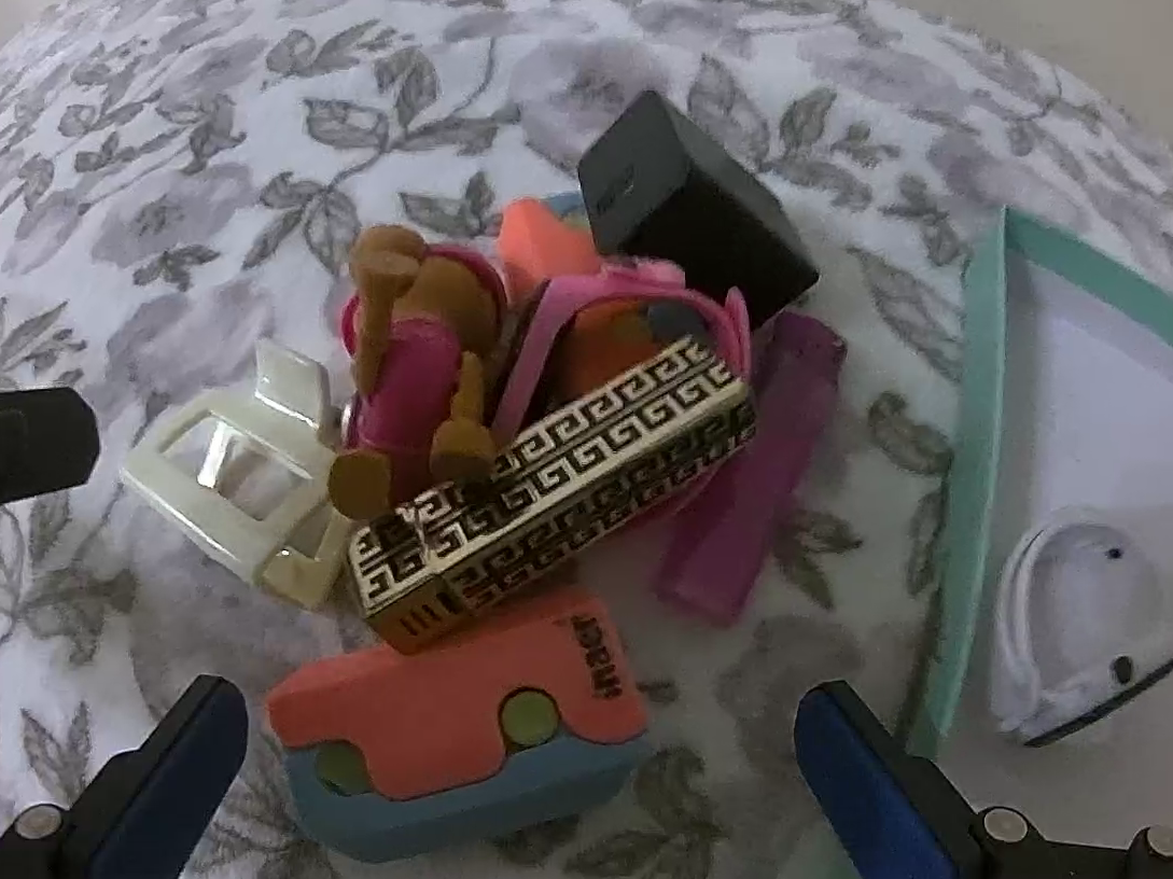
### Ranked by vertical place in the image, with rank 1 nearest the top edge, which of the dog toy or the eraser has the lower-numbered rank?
the dog toy

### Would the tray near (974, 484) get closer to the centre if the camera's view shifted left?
no

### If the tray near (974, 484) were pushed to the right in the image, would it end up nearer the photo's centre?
no

